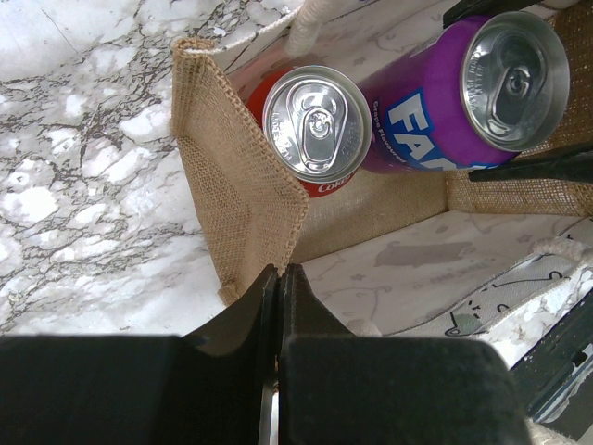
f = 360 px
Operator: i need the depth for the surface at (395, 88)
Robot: 17.6 centimetres from the camera.
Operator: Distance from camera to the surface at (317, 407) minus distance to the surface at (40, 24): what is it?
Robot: Around -20.0 centimetres, I think.
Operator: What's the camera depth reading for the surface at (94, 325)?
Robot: I'd estimate 24.7 centimetres.
